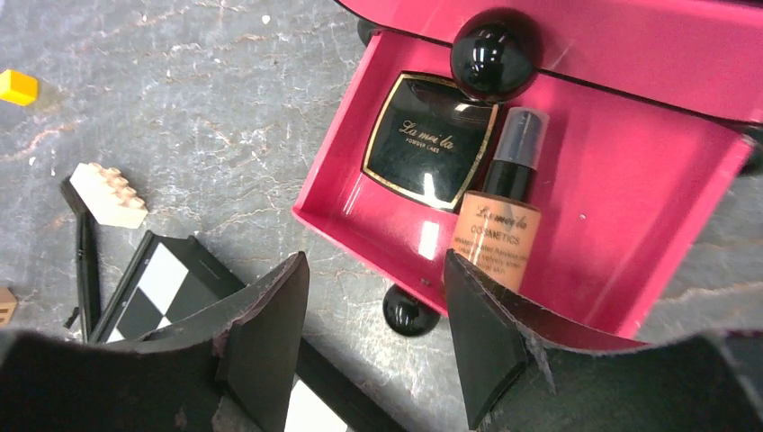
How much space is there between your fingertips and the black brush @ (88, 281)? 31.8cm
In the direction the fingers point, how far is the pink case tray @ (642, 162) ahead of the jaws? 5.1cm
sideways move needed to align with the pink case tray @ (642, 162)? Right by 12.3cm
